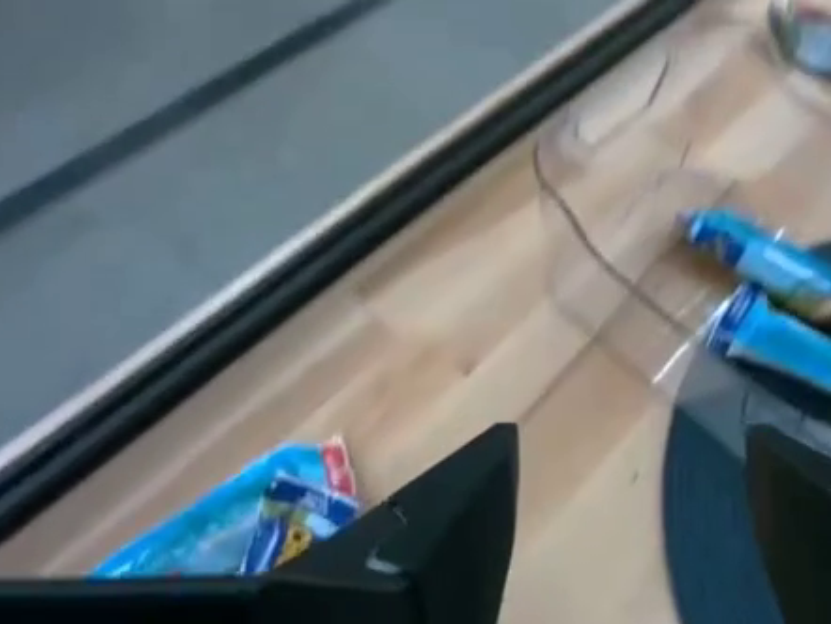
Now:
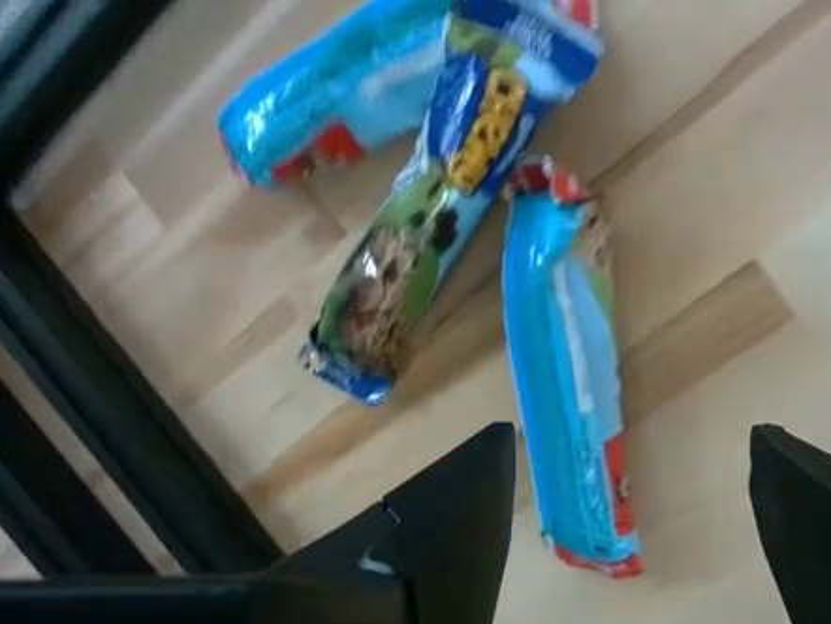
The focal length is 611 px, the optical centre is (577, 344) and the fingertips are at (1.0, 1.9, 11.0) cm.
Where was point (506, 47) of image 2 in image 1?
[298, 512]
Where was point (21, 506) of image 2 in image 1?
out of view
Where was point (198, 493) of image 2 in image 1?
out of view
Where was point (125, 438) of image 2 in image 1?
out of view
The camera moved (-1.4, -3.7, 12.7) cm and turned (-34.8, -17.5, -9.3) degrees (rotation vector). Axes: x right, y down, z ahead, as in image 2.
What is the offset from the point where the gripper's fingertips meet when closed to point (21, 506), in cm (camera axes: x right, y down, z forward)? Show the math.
In image 1: out of view, so can't triangulate
Depth ≈ 22.5 cm
Right of the camera ≈ -20.7 cm
Down from the camera ≈ 6.1 cm
Offset = (right, down, depth) - fingertips = (-20.7, 6.1, 22.5) - (1.0, 1.9, 11.0) = (-21.7, 4.2, 11.5) cm
Is that point where the fingertips would close? no
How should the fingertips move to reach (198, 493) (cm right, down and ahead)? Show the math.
In image 1: out of view, so can't triangulate
Depth ≈ 22.1 cm
Right of the camera ≈ -13.9 cm
Down from the camera ≈ 5.5 cm
Offset = (right, down, depth) - fingertips = (-13.9, 5.5, 22.1) - (1.0, 1.9, 11.0) = (-14.9, 3.6, 11.1) cm
Is that point where the fingertips would close? no
